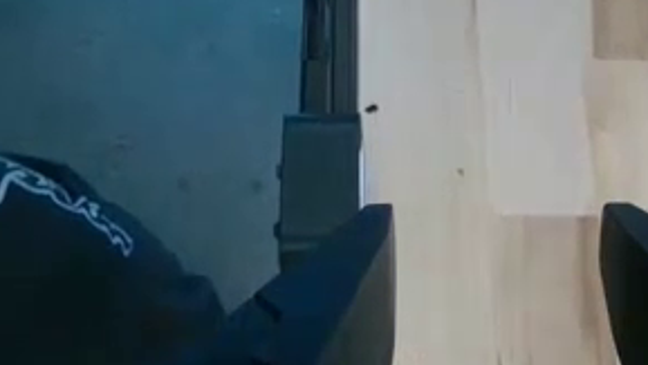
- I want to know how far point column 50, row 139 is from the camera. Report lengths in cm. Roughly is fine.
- 109 cm
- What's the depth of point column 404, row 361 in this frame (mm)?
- 258 mm
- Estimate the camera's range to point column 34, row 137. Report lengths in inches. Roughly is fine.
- 43 in
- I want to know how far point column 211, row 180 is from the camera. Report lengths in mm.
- 1074 mm
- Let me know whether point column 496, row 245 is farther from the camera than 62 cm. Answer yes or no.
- no
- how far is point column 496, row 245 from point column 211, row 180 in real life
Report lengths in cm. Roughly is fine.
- 83 cm
